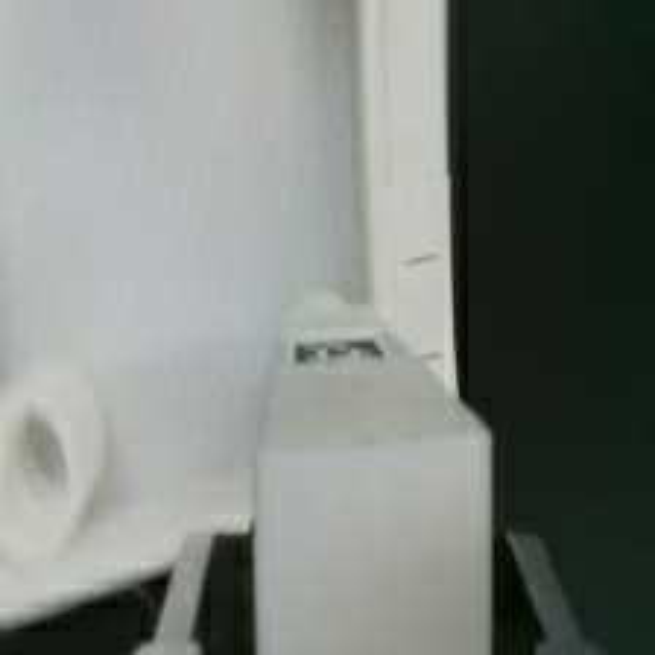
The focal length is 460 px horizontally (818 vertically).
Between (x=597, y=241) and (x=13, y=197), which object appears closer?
(x=13, y=197)

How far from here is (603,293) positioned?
20.2cm

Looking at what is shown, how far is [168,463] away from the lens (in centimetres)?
18.7

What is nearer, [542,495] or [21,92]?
[21,92]

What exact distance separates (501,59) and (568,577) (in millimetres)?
135

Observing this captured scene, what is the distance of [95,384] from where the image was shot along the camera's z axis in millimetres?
180

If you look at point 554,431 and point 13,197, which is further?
point 554,431

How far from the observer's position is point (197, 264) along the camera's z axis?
0.590ft

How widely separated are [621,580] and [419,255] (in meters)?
0.143

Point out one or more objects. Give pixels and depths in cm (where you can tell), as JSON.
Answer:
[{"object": "tabletop", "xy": [176, 235], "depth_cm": 17.8}, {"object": "leg", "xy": [366, 483]}]

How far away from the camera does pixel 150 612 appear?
193 mm

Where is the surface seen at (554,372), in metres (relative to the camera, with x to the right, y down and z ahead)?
(0.097, 0.012, 0.203)

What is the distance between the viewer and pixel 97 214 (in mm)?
174

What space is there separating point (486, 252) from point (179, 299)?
0.412 ft

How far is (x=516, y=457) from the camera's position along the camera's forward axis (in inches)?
8.05

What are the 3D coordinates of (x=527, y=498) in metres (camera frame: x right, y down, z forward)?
(0.087, 0.044, 0.207)

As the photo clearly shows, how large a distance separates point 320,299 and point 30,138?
0.111 metres

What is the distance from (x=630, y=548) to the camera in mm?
216
